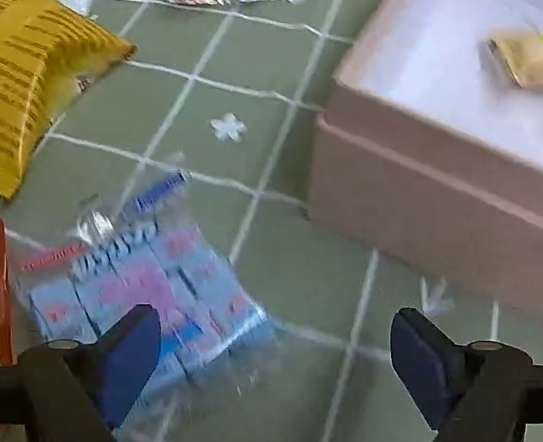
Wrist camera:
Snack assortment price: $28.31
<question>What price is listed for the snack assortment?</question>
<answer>The snack assortment is listed at $28.31.</answer>
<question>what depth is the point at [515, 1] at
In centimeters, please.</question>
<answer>28.4</answer>
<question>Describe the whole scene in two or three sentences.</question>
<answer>A green surface with a grid of pale lines holds several shiny packets, including a blue and pink one in clear wrapping and a yellow one at the upper left. A pinkish-brown box with a white interior stands at the upper right, with a small yellowish item inside. Two dark gripper fingers reach in from the bottom of the view.</answer>
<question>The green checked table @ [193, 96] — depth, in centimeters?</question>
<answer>24.0</answer>
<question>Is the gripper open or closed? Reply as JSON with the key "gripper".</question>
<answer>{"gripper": "open"}</answer>
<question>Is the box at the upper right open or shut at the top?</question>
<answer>Open at the top</answer>
